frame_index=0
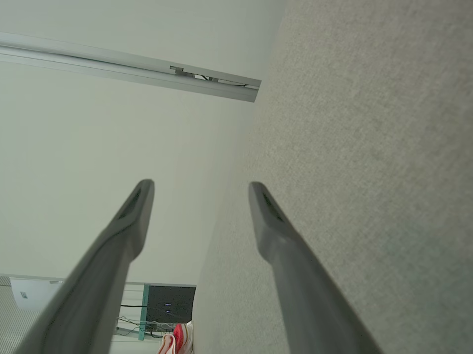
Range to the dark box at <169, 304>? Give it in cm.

192.4 cm

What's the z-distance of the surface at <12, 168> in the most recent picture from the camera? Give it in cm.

68.5 cm

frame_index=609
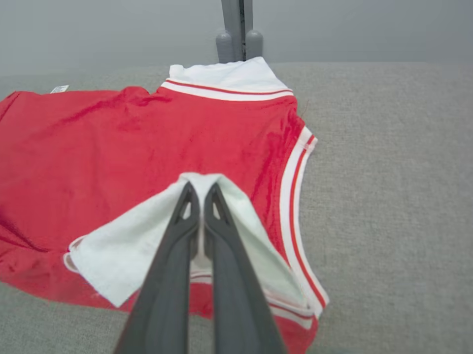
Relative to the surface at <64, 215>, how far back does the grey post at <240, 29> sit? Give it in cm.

33.0 cm

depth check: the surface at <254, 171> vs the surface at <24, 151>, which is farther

The surface at <24, 151>

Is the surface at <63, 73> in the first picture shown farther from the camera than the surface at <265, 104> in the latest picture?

Yes

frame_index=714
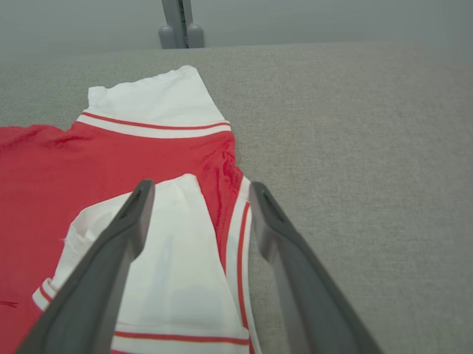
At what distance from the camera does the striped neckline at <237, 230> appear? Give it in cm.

18.8 cm

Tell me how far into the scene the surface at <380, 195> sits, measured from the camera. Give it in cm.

21.8 cm

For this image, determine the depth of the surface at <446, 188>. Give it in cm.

22.6 cm

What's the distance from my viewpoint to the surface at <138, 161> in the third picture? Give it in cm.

22.1 cm

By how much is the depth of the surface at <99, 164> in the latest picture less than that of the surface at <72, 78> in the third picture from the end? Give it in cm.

35.0 cm

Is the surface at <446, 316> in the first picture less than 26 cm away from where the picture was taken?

Yes

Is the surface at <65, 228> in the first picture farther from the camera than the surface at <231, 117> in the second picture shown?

Yes

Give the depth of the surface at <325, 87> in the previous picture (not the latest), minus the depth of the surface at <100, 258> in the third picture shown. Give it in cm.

22.4 cm

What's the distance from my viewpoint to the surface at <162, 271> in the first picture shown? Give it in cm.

115.7 cm

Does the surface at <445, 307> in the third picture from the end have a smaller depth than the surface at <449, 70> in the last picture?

Yes

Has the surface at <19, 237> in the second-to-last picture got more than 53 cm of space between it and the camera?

No

